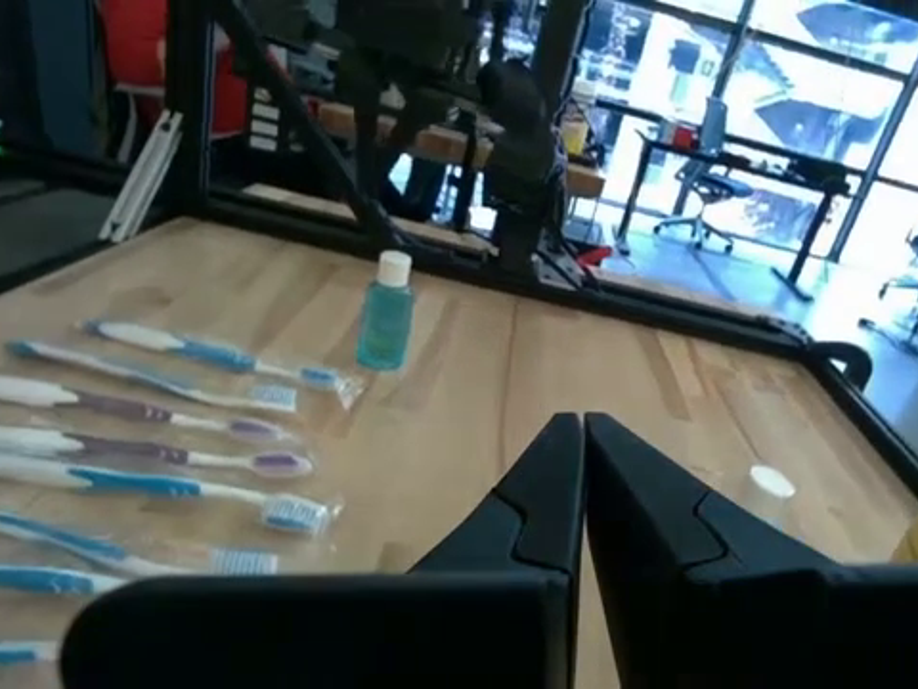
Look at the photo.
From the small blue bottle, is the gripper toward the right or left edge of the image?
right
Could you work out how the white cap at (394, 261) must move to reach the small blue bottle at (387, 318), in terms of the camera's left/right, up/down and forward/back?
left: 8 mm, down: 42 mm and forward: 11 mm
